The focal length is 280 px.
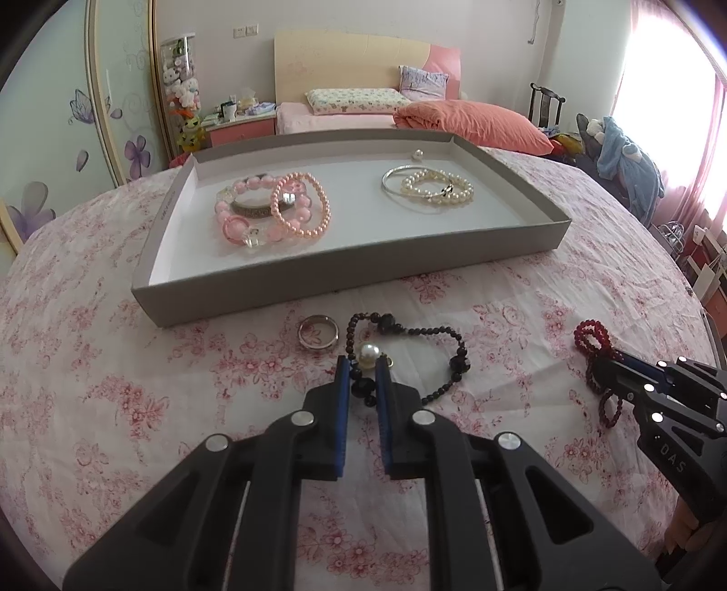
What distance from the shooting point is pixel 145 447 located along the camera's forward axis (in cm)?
9.1

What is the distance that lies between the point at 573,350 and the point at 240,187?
285mm

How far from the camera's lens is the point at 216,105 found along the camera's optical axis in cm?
147.1

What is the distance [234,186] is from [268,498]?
233 millimetres

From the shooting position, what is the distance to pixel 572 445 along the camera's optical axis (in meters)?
0.10

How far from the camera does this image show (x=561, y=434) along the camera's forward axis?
0.360 ft

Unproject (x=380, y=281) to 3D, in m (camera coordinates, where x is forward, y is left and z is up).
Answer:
(0.168, -0.011, 0.009)

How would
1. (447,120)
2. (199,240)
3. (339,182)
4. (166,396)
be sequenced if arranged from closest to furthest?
(166,396)
(199,240)
(339,182)
(447,120)

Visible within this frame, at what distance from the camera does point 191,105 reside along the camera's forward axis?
1278 millimetres

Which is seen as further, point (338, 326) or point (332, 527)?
point (338, 326)

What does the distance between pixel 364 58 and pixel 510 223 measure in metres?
2.09

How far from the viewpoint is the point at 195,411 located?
0.11 m

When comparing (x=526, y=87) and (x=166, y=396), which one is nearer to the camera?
(x=166, y=396)

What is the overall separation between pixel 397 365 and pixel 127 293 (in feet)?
0.63

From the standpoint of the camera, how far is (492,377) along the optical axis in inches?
5.25

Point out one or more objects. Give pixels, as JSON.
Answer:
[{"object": "silver bangle", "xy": [395, 175]}]

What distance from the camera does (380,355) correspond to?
12.7 cm

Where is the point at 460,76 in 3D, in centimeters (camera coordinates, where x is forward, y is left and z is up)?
(178.5, -86.9, 194.3)
